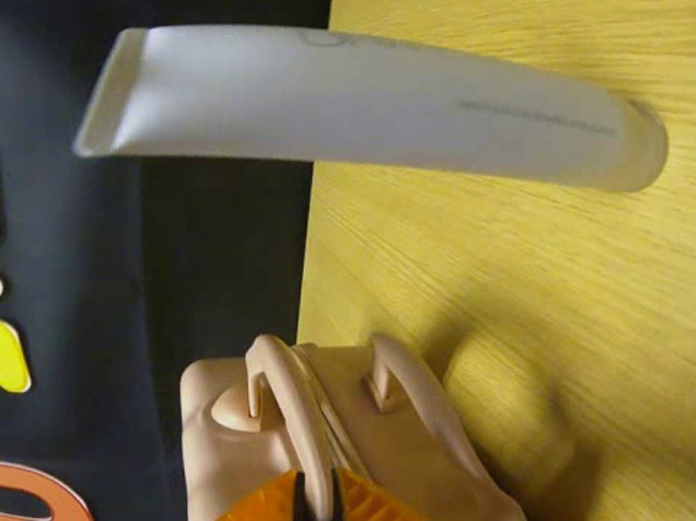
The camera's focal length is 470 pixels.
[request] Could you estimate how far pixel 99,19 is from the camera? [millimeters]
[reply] Approx. 332 millimeters.
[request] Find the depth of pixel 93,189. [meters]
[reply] Approx. 0.392 meters.
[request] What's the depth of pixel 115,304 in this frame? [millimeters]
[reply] Approx. 438 millimeters.
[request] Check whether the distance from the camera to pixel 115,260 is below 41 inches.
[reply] Yes.
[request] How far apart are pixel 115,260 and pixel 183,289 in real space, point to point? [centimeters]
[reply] Approx. 8.0 centimeters.
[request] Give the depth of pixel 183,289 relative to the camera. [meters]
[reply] Approx. 0.454 meters.
